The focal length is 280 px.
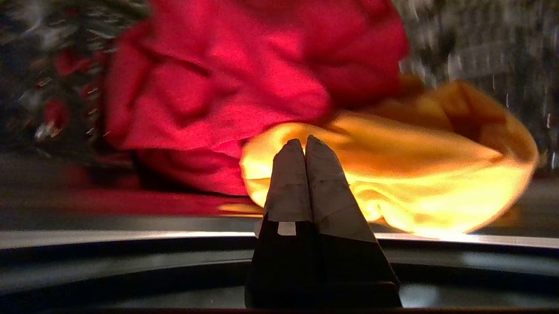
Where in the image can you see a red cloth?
(218,83)

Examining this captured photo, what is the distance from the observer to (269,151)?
0.567ft

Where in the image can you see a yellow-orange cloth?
(415, 174)
